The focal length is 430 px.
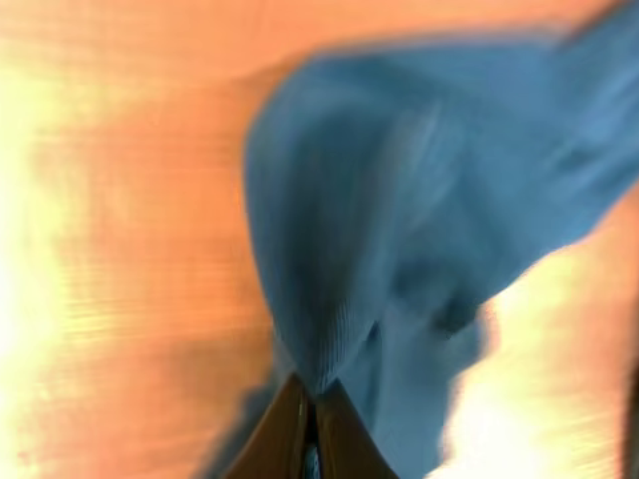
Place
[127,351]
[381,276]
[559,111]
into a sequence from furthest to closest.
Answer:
[559,111], [381,276], [127,351]

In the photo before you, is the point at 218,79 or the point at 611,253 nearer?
the point at 218,79

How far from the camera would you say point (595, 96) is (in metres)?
0.366

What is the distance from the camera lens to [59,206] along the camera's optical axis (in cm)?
21.4

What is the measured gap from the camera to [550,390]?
391mm

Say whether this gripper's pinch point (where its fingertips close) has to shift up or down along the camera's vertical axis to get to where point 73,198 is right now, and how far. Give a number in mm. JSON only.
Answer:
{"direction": "up", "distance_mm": 54}

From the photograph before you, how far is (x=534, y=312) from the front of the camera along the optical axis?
37.2 centimetres

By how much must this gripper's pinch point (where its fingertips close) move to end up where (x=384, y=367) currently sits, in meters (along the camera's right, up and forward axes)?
(0.047, -0.056, 0.208)

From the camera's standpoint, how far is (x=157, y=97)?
229 mm

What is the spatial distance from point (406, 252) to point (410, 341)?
0.066 metres

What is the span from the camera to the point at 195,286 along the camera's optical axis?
0.246 m

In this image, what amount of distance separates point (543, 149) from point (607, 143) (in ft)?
0.265

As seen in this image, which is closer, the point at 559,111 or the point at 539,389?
the point at 559,111

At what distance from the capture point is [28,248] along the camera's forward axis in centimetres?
21.0

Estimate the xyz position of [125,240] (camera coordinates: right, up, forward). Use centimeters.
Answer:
(-10.3, 0.0, 22.8)

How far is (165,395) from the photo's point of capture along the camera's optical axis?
24.5cm

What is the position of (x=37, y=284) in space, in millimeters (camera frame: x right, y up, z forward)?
(-140, -22, 213)

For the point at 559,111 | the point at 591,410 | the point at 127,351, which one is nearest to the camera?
the point at 127,351

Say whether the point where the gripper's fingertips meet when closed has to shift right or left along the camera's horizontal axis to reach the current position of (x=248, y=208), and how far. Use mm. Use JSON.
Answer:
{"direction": "left", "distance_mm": 40}

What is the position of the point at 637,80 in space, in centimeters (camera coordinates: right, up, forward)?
(28.2, 14.1, 38.2)

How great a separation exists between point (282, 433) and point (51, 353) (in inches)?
7.98

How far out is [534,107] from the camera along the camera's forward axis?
1.122 feet

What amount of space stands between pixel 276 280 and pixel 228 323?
0.126ft

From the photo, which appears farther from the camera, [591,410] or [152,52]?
[591,410]

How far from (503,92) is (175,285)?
274 millimetres

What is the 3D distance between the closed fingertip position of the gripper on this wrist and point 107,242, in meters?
0.173

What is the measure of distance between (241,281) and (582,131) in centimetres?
31.6
